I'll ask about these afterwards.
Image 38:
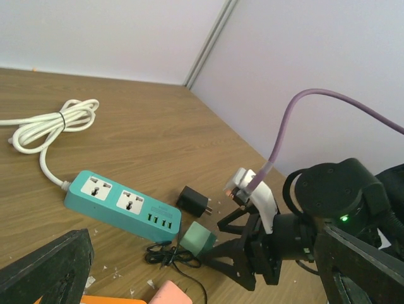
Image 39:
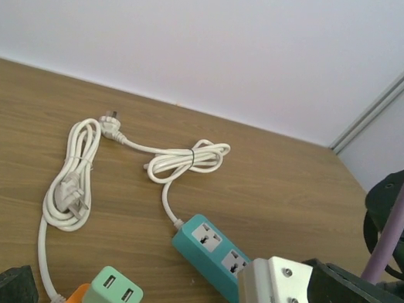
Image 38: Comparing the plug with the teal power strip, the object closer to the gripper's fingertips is the teal power strip.
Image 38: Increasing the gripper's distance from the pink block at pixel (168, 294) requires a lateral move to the right.
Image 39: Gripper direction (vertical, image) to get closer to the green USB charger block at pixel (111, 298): down.
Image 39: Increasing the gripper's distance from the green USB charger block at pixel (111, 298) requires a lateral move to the right.
